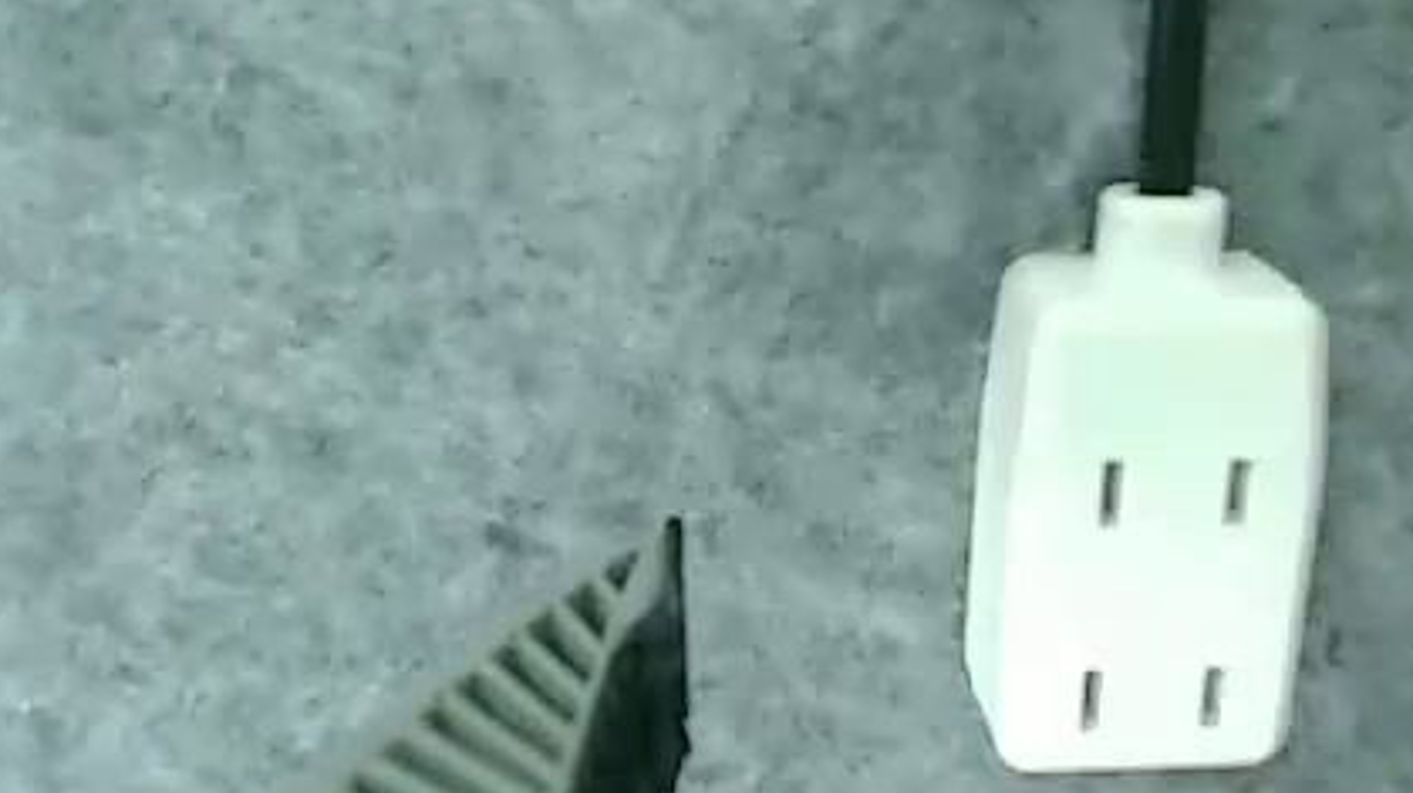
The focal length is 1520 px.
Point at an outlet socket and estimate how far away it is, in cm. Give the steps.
Pixel: (1148, 514)
Opposite edges: (1130, 768), (1169, 196)
Size in pixels = sqrt((1169 - 1130)^2 + (768 - 196)^2) = 573 px
Physical size: about 5.6 cm
Depth = focal length * physical size / size in pixels = 1520 * 5.6 / 573 = 14.9 cm
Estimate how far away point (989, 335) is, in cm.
15.8
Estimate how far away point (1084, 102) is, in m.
0.151
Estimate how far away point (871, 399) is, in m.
0.159
